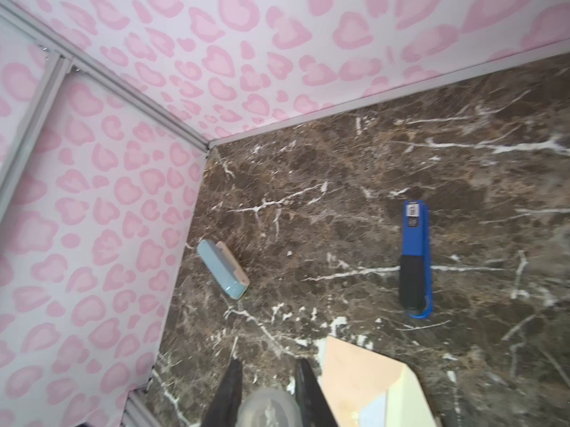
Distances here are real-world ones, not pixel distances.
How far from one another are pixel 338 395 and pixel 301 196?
325 millimetres

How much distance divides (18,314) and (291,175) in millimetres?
645

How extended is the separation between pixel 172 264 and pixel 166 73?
1.668 feet

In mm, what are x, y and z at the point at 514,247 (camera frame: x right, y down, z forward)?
(277, 39, 314)

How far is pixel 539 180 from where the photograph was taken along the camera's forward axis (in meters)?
0.321

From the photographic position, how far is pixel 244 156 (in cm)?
65.1

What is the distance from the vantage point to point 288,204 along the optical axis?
52.2 cm

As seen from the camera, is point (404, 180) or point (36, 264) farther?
point (36, 264)

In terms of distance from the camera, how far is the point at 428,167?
39.3 centimetres

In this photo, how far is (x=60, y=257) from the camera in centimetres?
51.5

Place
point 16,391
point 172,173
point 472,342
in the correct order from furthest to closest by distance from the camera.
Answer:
1. point 172,173
2. point 16,391
3. point 472,342

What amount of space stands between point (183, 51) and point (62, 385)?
0.762 meters

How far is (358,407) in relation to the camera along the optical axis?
1.140 ft

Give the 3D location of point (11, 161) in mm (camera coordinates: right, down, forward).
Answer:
(-540, -96, 431)

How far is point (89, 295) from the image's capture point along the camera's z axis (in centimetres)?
56.1

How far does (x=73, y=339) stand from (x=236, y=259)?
17.07 inches

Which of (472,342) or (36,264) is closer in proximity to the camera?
(472,342)

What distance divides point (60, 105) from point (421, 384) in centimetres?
84.0

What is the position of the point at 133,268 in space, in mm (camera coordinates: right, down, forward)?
(-432, 146, 646)

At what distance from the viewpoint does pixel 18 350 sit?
18.15 inches

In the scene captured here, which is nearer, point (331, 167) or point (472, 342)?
point (472, 342)

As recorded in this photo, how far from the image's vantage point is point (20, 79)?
0.459 meters

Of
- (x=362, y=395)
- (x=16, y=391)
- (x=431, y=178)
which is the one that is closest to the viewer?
(x=362, y=395)
